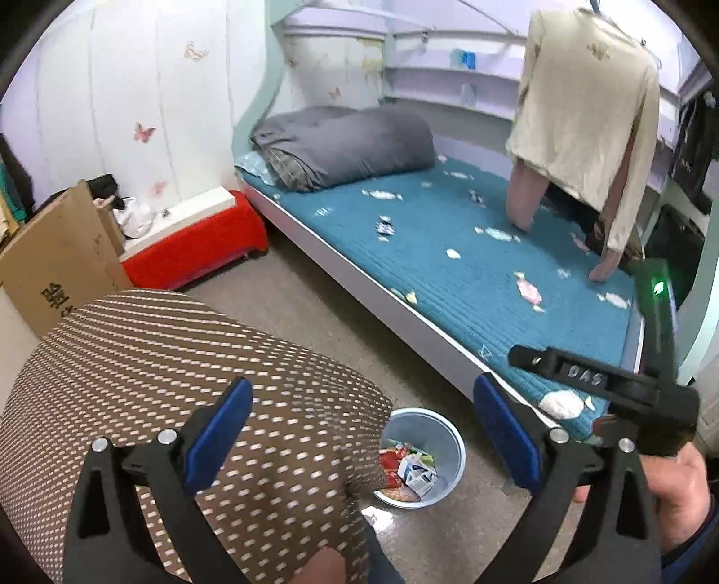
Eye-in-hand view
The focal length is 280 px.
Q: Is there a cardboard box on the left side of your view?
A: Yes, a brown cardboard box is on the left.
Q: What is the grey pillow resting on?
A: The bed
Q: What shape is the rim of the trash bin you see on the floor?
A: Round
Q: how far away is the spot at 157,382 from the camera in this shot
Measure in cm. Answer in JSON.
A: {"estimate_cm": 19.5}
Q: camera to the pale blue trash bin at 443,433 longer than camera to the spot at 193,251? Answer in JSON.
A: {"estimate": false}
